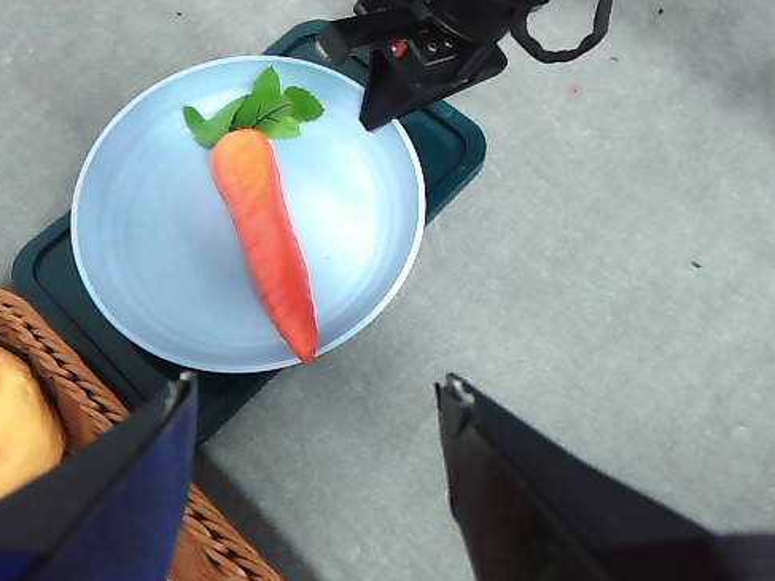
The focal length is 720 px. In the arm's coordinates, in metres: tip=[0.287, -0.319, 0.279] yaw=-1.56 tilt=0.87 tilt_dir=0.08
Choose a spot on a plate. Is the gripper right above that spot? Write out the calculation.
Plate: at (158, 237)
Going straight down, the gripper lands at: (368, 577)
Error right in the image ≈ -0.116 m
Error up in the image ≈ 0.183 m
Image right, in the arm's axes = (cos(yaw), sin(yaw)) = (cos(-1.56), sin(-1.56)) = (0.011, -1.000)
Image up, in the arm's axes = (-sin(yaw), cos(yaw)) = (1.000, 0.011)
Move = error right × image right + error up × image up = -0.116 × (0.011, -1.000) + 0.183 × (1.000, 0.011) = (0.182, 0.118) m
New position = tip + move = (0.287, -0.319) + (0.182, 0.118) = (0.469, -0.201) m
Length of the move = √(0.182² + 0.118²) = 0.217 m
Lined up (within 0.02 m)? 0.217 ≥ 0.02, so no
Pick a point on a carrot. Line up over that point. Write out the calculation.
Carrot: at (266, 231)
Going straight down, the gripper lands at: (368, 577)
Error right in the image ≈ -0.047 m
Error up in the image ≈ 0.169 m
Image right, in the arm's axes = (cos(yaw), sin(yaw)) = (cos(-1.56), sin(-1.56)) = (0.011, -1.000)
Image up, in the arm's axes = (-sin(yaw), cos(yaw)) = (1.000, 0.011)
Move = error right × image right + error up × image up = -0.047 × (0.011, -1.000) + 0.169 × (1.000, 0.011) = (0.168, 0.049) m
New position = tip + move = (0.287, -0.319) + (0.168, 0.049) = (0.455, -0.270) m
Length of the move = √(0.168² + 0.049²) = 0.175 m
Already lined up (within 0.02 m)? 0.175 ≥ 0.02, so no
